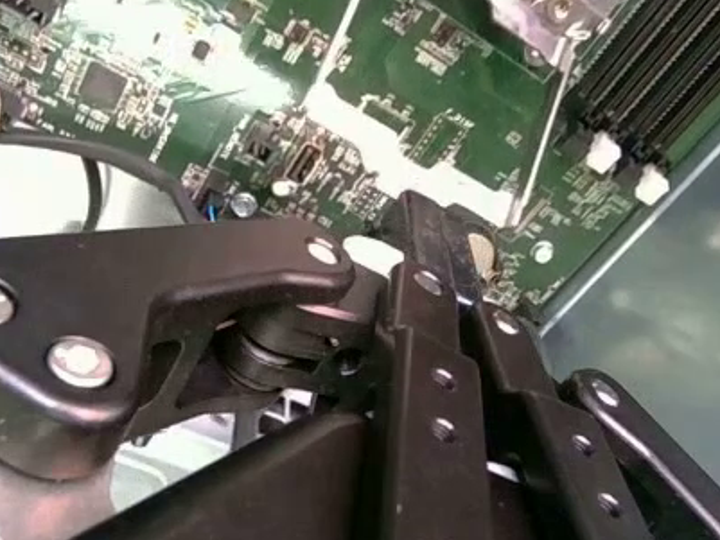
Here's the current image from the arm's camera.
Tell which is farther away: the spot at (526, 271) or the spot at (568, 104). spot at (526, 271)
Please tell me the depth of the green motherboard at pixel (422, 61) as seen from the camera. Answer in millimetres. 204
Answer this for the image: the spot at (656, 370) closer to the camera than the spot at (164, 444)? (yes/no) no
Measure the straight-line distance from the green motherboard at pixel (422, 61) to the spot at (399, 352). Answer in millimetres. 130
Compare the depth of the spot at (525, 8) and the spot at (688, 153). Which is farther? spot at (688, 153)
